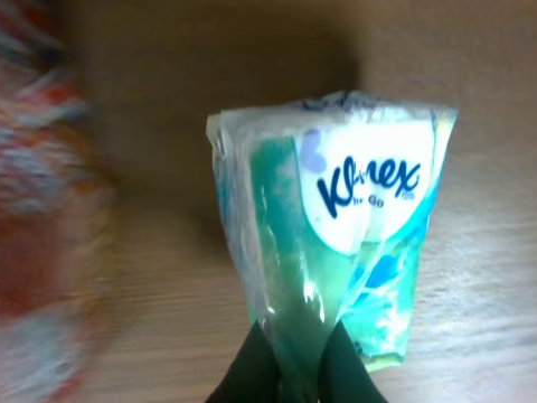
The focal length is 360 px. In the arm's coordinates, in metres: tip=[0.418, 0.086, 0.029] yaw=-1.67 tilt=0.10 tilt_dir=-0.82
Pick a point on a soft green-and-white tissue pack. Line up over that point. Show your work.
Soft green-and-white tissue pack: pixel (328, 162)
Where the gripper would land: (290, 263)
Gap right in the image ≈ 0.005 m
Gap up in the image ≈ 0.049 m
Image right, in the arm's axes = (cos(yaw), sin(yaw)) = (cos(-1.67), sin(-1.67)) = (-0.099, -0.995)
Image up, in the arm's axes = (-sin(yaw), cos(yaw)) = (0.995, -0.099)
Move = gap right * image right + gap up * image up = 0.005 * (-0.099, -0.995) + 0.049 * (0.995, -0.099) = (0.048, -0.010) m
New position = tip + move = (0.418, 0.086) + (0.048, -0.010) = (0.466, 0.076) m
Distance to move = sqrt(0.048^2 + (-0.010)^2) = 0.049 m
Lined up before the move (within 0.02 m)? 0.049 >= 0.02, so no
